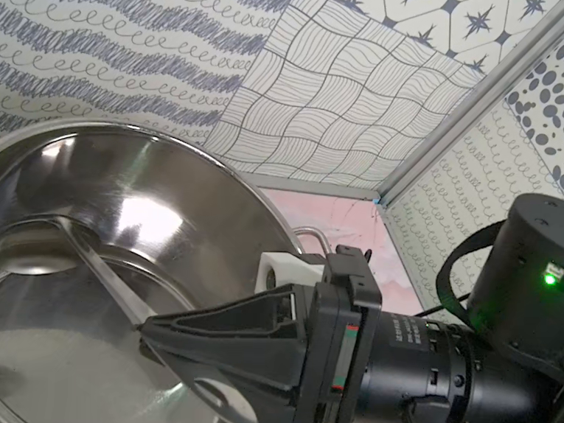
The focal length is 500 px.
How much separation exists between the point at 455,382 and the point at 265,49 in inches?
18.12

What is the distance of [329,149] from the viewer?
79.3 cm

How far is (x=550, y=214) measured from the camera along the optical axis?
0.214 meters

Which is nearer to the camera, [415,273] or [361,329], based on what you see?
[361,329]

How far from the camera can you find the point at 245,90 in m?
0.640

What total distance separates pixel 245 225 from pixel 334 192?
421 millimetres

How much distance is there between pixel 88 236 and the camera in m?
0.505

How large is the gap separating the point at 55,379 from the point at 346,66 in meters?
0.471

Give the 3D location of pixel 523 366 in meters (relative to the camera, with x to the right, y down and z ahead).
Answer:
(0.122, 0.073, 0.231)

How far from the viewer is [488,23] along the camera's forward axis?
26.88 inches

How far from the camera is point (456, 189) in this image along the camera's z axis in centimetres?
84.3

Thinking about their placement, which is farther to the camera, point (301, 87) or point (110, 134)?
point (301, 87)

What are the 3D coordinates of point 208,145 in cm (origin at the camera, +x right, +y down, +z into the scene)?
(-9.2, -7.9, 69.4)

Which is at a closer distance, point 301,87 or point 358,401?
point 358,401

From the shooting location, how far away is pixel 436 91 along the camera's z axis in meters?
0.762

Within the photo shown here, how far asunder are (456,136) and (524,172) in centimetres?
13.6

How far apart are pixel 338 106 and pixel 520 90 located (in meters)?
0.302

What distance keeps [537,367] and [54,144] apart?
35.6 centimetres

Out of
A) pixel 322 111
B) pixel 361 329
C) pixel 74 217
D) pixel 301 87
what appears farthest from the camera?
pixel 322 111

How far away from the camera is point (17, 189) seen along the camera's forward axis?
1.322 feet

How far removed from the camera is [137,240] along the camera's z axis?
1.709ft

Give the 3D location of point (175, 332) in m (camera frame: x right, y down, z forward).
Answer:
(-0.048, 0.053, 0.235)

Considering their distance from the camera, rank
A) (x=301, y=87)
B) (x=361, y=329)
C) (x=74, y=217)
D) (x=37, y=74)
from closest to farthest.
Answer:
1. (x=361, y=329)
2. (x=74, y=217)
3. (x=37, y=74)
4. (x=301, y=87)
